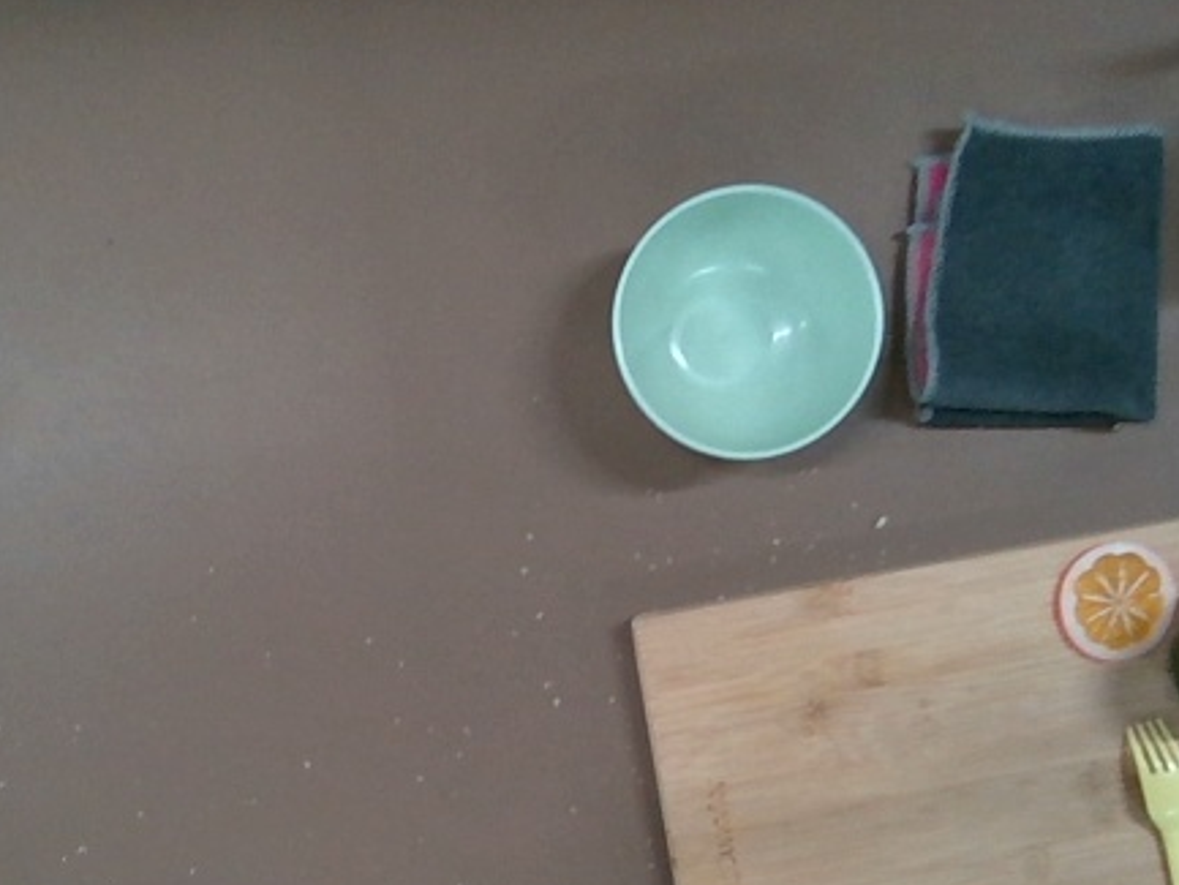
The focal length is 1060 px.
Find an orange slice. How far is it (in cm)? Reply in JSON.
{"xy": [1115, 592], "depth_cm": 50.7}
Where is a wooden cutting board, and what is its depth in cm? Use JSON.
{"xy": [897, 788], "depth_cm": 52.0}
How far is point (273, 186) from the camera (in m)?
0.517
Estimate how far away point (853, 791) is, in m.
0.521
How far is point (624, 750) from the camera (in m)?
0.535
